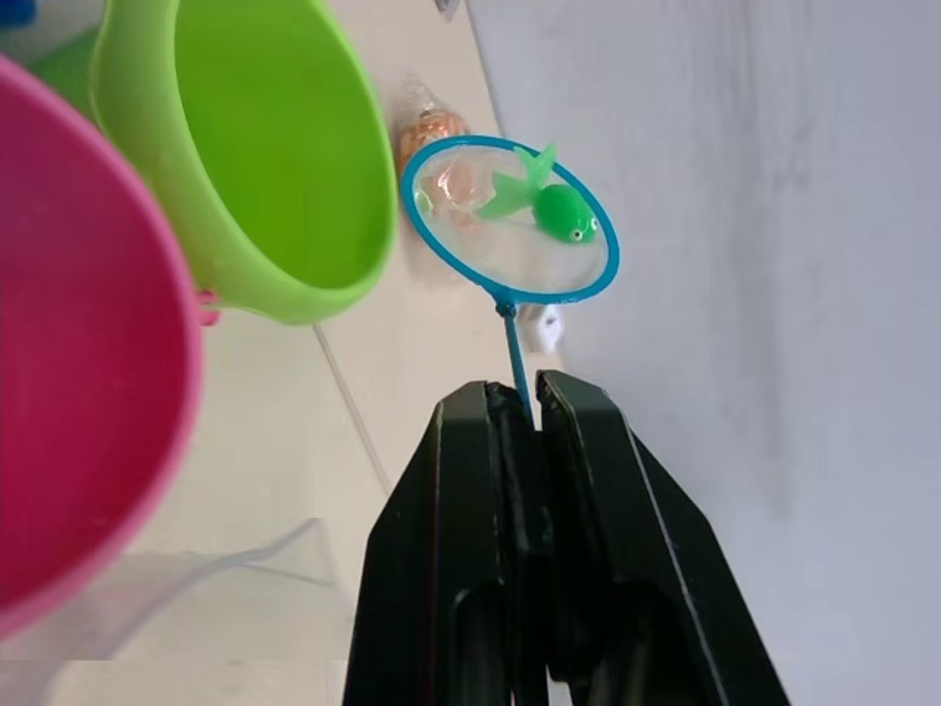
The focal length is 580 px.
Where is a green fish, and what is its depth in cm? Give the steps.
Pixel: (563, 216)
Edge pixels: (494, 174), (586, 201)
Apparent size = √((586 − 494)² + (201 − 174)²) = 96 px
True size ≈ 3.5 cm
Depth = focal length × true size / apparent size = 580 × 3.5 / 96 = 21.1 cm
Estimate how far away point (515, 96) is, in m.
0.582
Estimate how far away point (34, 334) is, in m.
0.160
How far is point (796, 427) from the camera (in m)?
0.650
